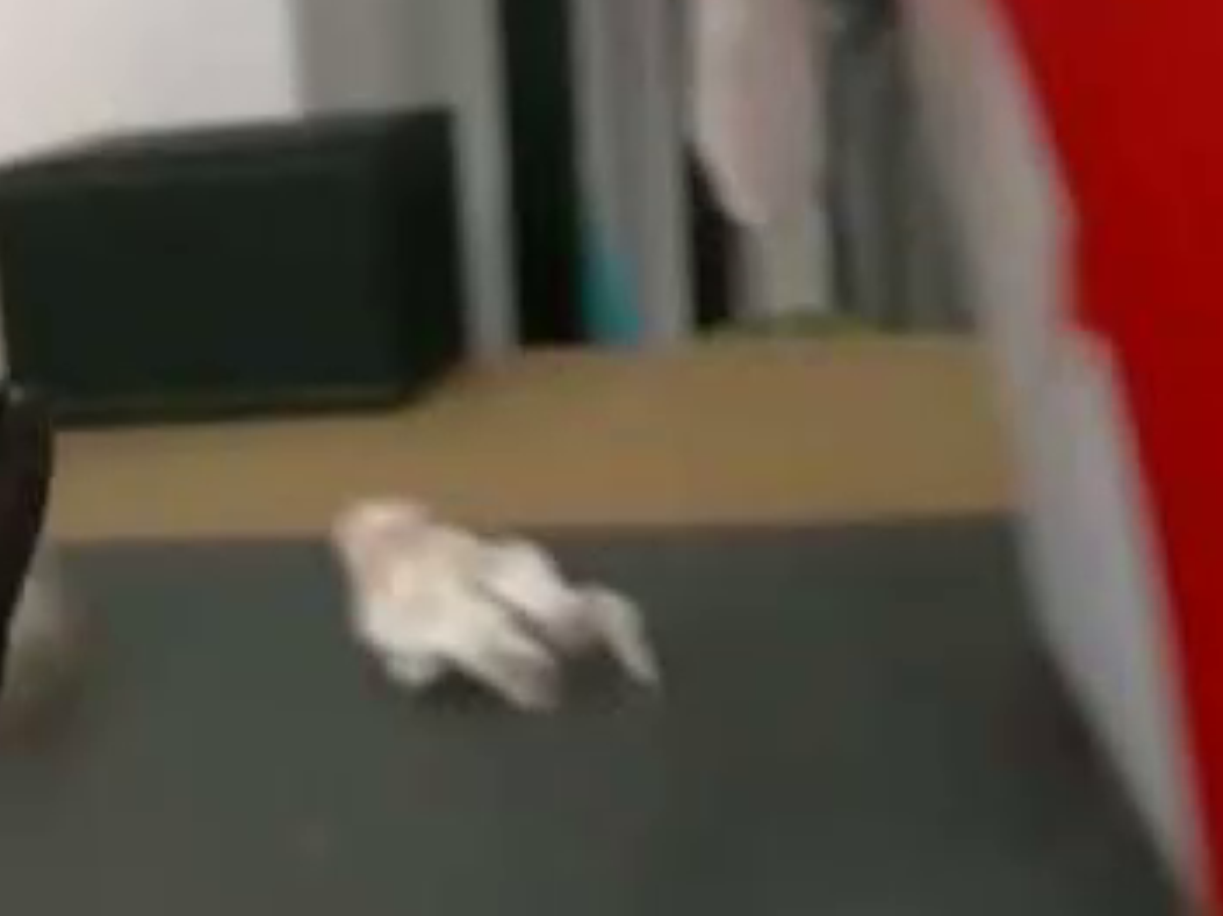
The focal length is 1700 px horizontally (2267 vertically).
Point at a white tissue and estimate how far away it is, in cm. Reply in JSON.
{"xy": [454, 600], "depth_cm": 47.8}
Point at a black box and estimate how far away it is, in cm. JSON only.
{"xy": [186, 269], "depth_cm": 76.9}
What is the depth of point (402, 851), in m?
0.416
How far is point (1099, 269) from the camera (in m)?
0.245
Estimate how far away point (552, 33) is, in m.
0.976
